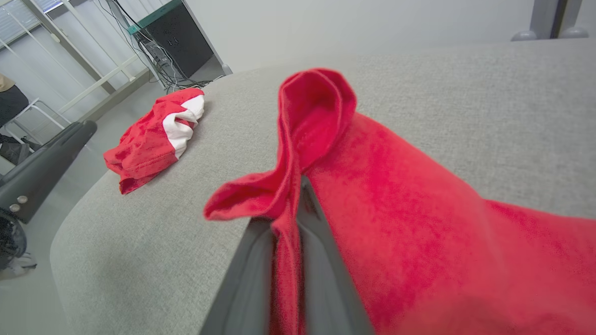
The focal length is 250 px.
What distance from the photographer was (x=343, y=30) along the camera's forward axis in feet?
2.07

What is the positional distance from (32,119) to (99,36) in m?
1.14

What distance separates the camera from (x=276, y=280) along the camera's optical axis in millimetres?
69

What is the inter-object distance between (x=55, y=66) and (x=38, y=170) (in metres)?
3.57

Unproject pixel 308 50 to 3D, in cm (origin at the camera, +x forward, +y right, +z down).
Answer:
(73.9, 3.1, -35.5)

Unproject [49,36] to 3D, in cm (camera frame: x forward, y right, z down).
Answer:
(236.0, -261.6, -137.9)

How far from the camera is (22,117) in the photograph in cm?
225.6

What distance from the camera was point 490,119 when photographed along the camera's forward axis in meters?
0.18

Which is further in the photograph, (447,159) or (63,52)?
(63,52)

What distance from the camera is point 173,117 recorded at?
0.32 metres

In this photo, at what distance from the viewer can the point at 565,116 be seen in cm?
16.1

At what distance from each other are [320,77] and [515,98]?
0.602 ft

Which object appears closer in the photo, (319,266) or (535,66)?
(319,266)

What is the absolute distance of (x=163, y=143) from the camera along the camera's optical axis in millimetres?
321

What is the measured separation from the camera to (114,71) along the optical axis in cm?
278.9

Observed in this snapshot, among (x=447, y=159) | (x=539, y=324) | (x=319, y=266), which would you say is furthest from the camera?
(x=447, y=159)

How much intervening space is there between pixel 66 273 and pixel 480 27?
787mm
